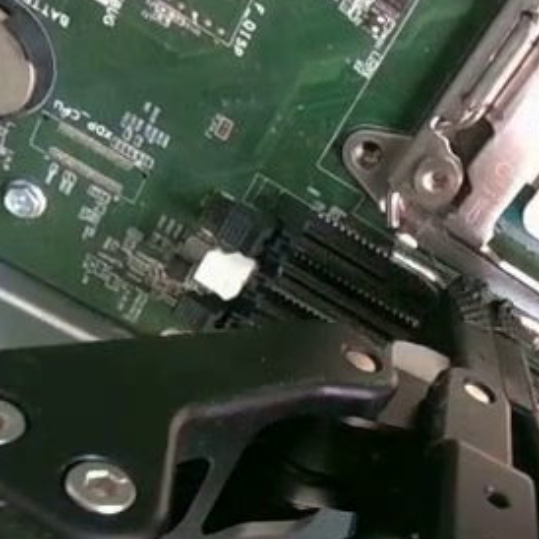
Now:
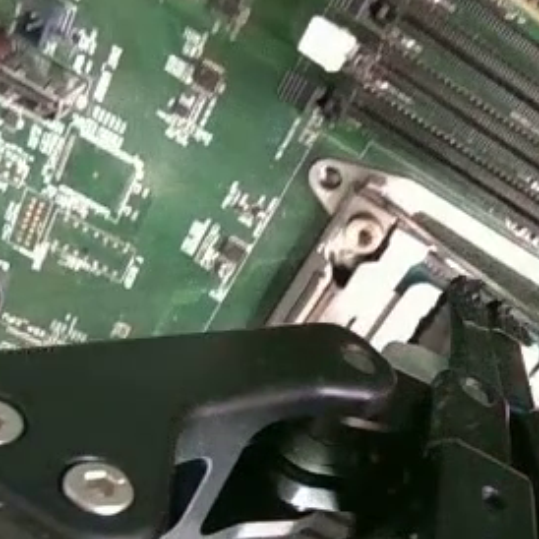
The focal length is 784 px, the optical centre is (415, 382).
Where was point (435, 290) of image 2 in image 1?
out of view
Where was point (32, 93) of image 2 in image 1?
out of view
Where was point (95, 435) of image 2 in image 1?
on the gripper
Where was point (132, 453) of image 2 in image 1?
on the gripper
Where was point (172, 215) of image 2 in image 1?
out of view
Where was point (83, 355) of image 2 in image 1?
on the gripper
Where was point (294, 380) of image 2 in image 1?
on the gripper
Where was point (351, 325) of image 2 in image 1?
out of view
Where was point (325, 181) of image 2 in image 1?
out of view
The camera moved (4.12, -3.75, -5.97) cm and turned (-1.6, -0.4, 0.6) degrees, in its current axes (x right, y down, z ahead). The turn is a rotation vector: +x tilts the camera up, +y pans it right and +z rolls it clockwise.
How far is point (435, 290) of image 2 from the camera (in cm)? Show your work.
Match in image 1: out of view, so can't triangulate
Depth by eye ~ 18.4 cm
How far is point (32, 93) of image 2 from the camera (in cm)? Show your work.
Match in image 1: out of view, so can't triangulate
Depth by eye ~ 15.5 cm
